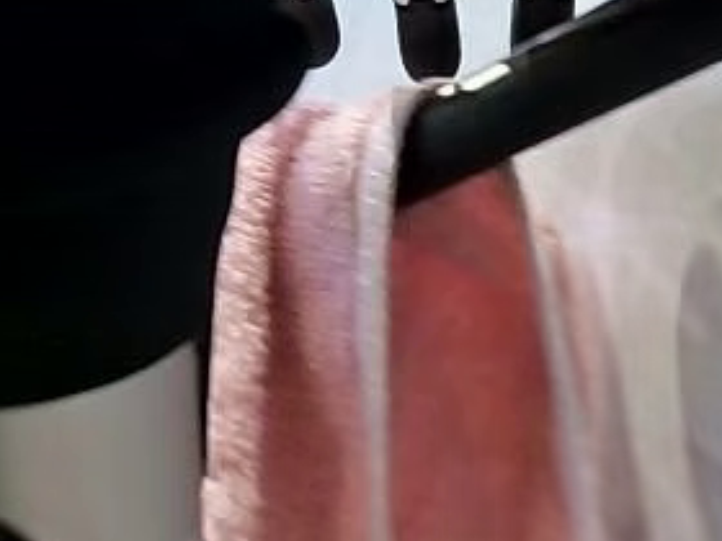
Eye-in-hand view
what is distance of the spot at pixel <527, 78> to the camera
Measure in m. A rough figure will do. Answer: Roughly 0.13 meters
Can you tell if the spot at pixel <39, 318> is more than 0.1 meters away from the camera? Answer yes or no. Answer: No
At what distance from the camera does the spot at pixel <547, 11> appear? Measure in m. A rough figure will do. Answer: Roughly 0.18 meters
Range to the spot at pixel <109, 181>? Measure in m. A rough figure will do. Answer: Roughly 0.06 meters
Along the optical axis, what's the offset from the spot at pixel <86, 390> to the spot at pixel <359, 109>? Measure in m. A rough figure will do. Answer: Roughly 0.07 meters
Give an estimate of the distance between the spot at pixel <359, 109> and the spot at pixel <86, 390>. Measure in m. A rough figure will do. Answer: Roughly 0.08 meters
